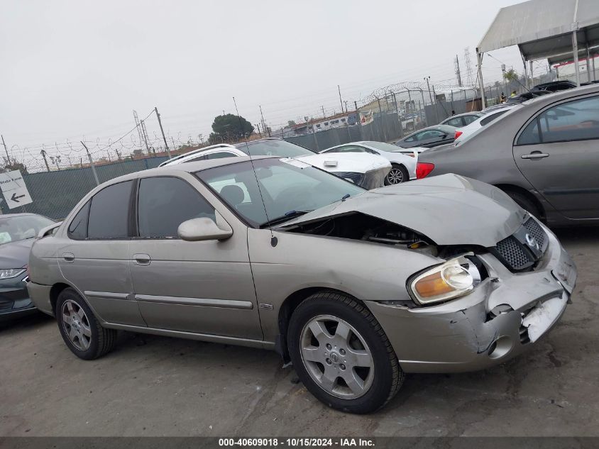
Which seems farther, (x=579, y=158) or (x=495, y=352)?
(x=579, y=158)

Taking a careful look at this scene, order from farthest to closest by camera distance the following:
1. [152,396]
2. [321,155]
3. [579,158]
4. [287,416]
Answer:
[321,155]
[579,158]
[152,396]
[287,416]

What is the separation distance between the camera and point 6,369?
4.63m

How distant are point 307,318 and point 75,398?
2.17 m

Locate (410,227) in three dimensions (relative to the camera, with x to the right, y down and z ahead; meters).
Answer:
(0.60, 0.02, 2.58)

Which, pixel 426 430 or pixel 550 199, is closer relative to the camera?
pixel 426 430

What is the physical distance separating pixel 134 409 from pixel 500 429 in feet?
7.77

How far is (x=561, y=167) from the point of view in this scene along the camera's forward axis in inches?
182

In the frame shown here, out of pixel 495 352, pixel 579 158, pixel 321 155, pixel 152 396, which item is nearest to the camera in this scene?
pixel 495 352

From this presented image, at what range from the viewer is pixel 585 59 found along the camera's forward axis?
28.8m

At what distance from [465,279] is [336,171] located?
5.08 m

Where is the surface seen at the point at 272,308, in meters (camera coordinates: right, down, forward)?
(-0.16, 0.52, 2.93)

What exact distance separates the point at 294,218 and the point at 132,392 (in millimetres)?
1839

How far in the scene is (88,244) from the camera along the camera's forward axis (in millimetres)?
4122

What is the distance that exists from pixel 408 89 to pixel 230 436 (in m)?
25.3

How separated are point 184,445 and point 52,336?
3.38 meters

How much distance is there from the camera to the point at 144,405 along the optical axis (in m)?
3.38

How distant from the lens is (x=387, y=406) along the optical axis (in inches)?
108

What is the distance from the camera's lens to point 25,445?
3165 mm

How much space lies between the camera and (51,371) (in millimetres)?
4384

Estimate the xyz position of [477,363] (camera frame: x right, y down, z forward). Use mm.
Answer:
(875, 685, 2365)

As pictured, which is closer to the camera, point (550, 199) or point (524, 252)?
point (524, 252)

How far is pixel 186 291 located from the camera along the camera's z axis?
335cm
